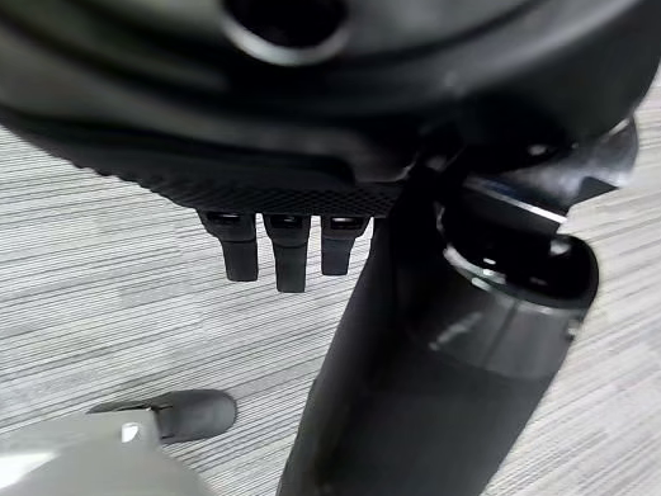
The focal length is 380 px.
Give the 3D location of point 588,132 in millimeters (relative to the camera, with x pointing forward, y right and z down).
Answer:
(64, 41, -18)

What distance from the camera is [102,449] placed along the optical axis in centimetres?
24.2

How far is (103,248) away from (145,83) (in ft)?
1.886

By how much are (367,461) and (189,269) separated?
0.533 meters

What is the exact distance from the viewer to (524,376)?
0.230 ft

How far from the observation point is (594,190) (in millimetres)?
72

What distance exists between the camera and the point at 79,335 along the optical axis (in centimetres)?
51.5

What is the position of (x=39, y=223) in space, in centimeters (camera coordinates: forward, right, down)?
(53.1, -39.6, -3.2)

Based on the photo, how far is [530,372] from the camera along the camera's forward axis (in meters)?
0.070

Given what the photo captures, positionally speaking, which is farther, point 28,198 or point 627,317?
point 627,317

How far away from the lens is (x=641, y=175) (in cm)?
97.2

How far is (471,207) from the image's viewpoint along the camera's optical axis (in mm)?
70

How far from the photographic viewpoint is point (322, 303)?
62.2 cm

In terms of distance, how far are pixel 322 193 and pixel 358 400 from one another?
0.046 m

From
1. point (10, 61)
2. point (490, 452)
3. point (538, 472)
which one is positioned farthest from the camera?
point (538, 472)

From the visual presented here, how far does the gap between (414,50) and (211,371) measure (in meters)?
0.572

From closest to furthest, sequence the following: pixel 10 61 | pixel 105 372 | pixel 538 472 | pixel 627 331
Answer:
pixel 10 61, pixel 105 372, pixel 538 472, pixel 627 331

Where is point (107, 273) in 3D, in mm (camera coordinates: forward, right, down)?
(540, -314, 37)

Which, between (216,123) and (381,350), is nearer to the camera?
(216,123)

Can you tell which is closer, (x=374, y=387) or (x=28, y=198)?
(x=374, y=387)

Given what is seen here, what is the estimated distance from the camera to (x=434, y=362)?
0.074m

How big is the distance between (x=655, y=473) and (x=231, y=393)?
0.940 m
